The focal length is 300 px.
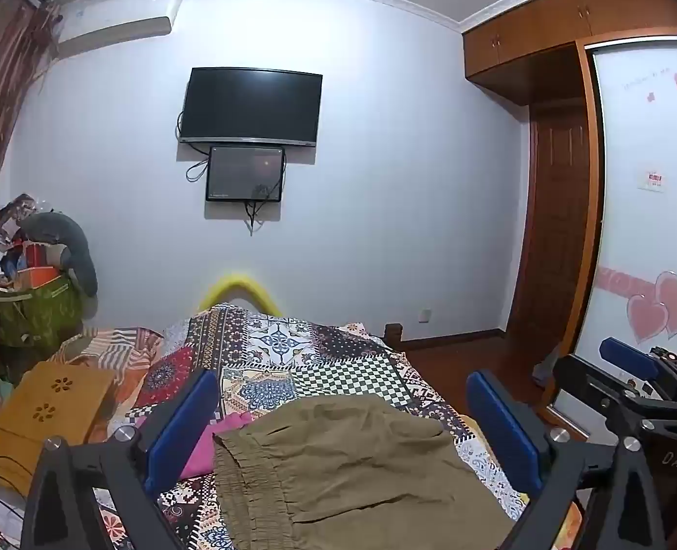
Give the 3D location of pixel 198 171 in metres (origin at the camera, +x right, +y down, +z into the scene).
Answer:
(-0.743, -0.554, 1.409)

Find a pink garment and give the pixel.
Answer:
(209, 445)

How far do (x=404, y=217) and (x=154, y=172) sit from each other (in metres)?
1.506

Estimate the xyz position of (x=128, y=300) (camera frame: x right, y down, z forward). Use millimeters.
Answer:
(-1204, 134, 1414)

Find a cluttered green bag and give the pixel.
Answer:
(34, 308)

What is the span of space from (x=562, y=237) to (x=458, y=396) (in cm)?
137.4

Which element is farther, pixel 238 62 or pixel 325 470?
pixel 238 62

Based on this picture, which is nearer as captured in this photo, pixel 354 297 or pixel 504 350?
pixel 354 297

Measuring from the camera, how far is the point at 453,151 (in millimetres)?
1829

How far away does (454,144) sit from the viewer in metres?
1.823

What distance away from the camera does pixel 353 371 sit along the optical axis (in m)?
0.746

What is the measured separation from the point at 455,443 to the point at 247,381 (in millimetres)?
476

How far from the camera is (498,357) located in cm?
199.7

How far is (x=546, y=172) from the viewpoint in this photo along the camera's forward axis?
1828 mm

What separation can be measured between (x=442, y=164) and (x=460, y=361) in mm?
1369

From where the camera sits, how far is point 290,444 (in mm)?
427

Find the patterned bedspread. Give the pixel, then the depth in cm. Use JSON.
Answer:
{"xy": [321, 357], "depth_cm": 80.4}

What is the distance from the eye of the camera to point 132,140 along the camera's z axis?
1232 mm

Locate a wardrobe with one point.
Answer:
[653,216]

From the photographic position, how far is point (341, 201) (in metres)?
1.690

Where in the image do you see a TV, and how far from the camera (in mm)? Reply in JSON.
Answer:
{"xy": [251, 106], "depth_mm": 1340}

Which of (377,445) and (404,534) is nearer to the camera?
(404,534)

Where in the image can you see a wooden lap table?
(48, 410)
